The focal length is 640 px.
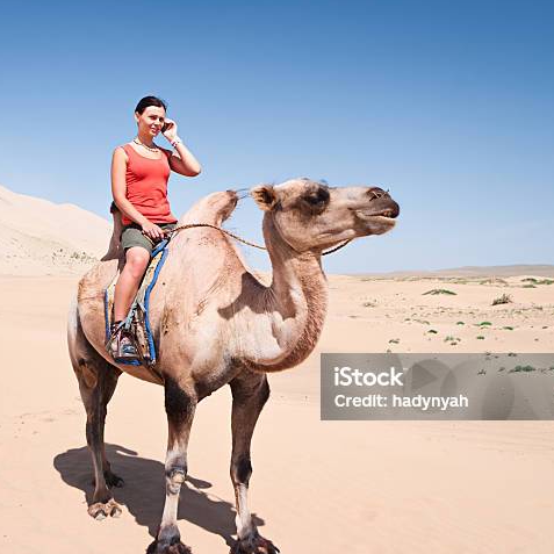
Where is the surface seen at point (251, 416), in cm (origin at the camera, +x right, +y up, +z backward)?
(-21, -115, -527)

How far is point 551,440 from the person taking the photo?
9.82 meters

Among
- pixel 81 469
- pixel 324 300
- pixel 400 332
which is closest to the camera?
pixel 324 300

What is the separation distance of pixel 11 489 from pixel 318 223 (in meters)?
4.50

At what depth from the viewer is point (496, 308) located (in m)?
32.9

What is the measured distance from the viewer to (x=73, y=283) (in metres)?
32.6

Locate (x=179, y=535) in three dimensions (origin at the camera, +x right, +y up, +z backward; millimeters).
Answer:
(-767, -2031, -4991)

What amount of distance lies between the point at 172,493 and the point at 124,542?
2.96 feet

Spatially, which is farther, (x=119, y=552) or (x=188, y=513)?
(x=188, y=513)

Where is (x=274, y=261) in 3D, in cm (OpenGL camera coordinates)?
(-2, 11, -449)

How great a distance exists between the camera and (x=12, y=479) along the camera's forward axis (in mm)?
6778

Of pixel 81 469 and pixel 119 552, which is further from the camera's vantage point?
pixel 81 469

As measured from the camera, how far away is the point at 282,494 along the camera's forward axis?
276 inches

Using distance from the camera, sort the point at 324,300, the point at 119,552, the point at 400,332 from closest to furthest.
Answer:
the point at 324,300
the point at 119,552
the point at 400,332

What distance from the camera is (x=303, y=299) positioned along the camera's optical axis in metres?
4.34

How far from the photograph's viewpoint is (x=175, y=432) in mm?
4819

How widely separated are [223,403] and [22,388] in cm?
362

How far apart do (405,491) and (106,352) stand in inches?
153

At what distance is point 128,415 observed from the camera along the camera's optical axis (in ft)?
33.7

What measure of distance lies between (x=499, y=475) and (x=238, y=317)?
5.01 meters

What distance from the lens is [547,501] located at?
715 centimetres

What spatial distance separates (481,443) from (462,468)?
156 cm

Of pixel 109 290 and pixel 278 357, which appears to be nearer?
pixel 278 357
